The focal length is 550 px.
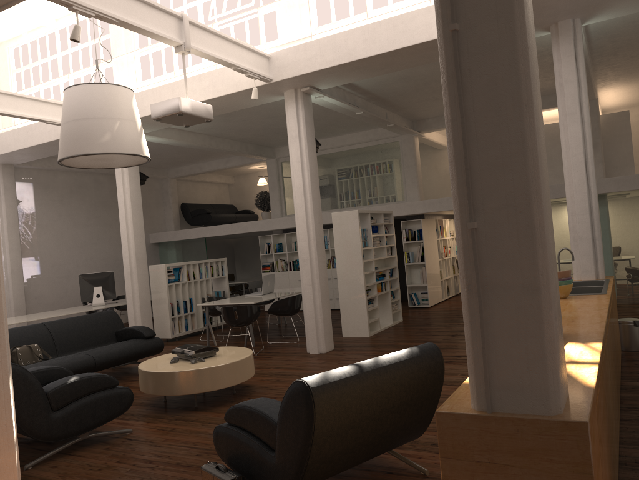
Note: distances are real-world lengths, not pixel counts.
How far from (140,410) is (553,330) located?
21.1 feet

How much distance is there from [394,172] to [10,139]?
33.5ft

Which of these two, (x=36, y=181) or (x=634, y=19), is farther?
(x=36, y=181)

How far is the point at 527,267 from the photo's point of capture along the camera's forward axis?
254cm

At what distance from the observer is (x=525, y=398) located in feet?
8.42

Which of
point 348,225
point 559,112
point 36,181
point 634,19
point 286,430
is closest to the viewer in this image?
point 286,430

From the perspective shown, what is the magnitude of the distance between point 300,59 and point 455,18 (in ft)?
23.8

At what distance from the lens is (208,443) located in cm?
601

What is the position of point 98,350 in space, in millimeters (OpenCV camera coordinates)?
(-3746, 1871, 9398)

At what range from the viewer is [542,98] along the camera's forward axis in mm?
14270

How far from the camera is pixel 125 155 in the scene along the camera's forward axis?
836cm

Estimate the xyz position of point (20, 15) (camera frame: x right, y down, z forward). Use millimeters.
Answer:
(-7291, -5463, 13513)

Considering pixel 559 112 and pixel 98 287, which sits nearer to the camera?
pixel 559 112

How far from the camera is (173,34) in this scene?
7726 millimetres

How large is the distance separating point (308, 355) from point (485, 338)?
7918mm

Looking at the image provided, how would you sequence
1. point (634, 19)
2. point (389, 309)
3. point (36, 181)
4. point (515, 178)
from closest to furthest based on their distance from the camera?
1. point (515, 178)
2. point (634, 19)
3. point (389, 309)
4. point (36, 181)

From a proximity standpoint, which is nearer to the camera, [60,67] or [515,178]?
[515,178]

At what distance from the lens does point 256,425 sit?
4313 mm

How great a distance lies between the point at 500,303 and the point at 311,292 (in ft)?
25.8

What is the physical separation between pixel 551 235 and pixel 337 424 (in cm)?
201

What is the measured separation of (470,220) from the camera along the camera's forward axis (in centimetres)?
263

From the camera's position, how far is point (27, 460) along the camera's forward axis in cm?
599

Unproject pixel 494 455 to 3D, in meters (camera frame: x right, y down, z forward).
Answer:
(0.82, 1.01, 2.60)
